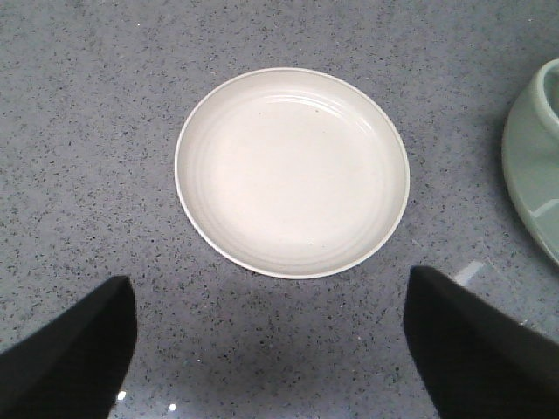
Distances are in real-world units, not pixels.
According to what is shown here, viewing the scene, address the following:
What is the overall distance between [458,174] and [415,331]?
1.048ft

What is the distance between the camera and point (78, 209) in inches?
14.23

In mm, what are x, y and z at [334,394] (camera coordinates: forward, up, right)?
(316, -147, 47)

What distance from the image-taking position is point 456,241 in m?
0.373

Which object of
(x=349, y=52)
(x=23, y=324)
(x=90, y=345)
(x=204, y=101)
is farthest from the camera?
(x=349, y=52)

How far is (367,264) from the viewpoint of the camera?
357mm

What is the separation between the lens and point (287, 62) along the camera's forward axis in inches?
17.19

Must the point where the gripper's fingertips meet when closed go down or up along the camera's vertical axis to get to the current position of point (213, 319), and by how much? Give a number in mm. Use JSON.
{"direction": "down", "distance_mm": 67}

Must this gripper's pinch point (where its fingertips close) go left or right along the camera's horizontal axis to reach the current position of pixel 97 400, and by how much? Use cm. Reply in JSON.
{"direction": "left", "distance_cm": 3.8}

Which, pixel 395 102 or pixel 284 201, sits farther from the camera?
pixel 395 102

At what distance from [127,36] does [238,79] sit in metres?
0.138

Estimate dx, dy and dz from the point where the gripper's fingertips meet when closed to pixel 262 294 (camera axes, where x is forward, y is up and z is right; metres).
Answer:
(0.220, -0.051, -0.006)

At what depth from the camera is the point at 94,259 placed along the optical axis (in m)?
0.345

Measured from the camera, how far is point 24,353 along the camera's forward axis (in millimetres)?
80

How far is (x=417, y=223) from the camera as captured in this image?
0.377m

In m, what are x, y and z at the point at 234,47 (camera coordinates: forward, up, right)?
(0.441, 0.146, -0.035)

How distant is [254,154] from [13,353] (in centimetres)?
30.8

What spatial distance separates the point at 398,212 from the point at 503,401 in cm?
28.0

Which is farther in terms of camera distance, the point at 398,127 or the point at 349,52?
the point at 349,52

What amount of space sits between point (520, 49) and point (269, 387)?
425mm

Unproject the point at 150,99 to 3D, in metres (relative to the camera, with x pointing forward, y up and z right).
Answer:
(0.410, 0.086, -0.112)

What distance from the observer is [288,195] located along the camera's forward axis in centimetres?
36.7

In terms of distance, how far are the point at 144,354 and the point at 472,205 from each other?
299mm

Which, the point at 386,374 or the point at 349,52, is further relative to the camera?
the point at 349,52

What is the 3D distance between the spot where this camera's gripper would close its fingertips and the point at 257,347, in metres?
0.222

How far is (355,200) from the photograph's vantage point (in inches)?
14.56

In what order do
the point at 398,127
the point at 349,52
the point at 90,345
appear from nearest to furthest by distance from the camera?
the point at 90,345, the point at 398,127, the point at 349,52
